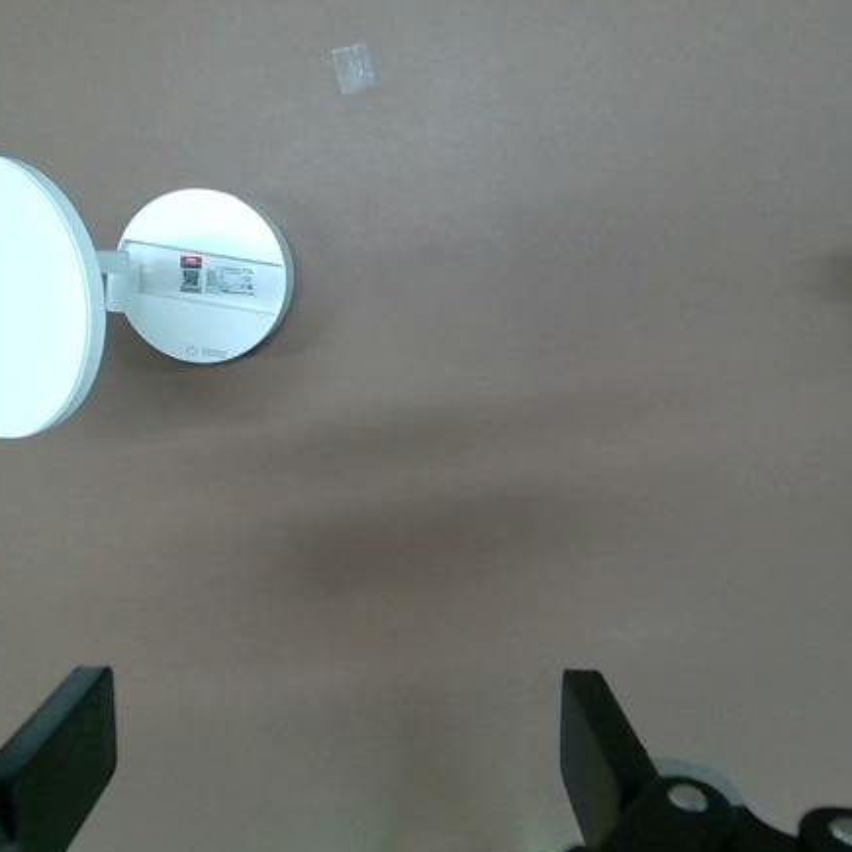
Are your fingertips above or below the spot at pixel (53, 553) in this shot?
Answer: Below.
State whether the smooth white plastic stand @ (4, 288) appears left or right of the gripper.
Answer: Left.
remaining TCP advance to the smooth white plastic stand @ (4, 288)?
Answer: About 0.15 metres.
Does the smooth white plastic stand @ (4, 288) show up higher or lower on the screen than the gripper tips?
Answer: Higher.
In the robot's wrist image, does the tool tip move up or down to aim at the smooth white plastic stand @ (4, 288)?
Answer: Up.
